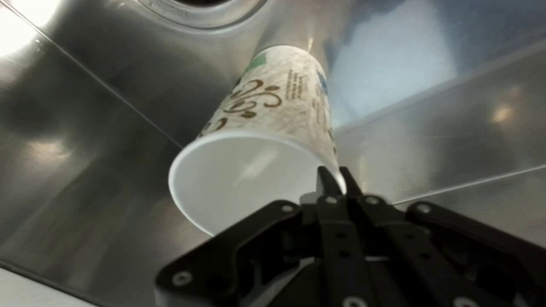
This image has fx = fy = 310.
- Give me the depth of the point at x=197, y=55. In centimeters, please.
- The depth is 23.7cm.
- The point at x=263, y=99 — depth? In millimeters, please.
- 159mm from the camera.
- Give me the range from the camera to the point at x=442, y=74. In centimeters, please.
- Depth: 21.9cm.
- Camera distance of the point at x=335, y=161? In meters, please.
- I'd estimate 0.154m.
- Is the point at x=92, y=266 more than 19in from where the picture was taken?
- no
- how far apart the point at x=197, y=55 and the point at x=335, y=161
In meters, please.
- Straight line: 0.145m.
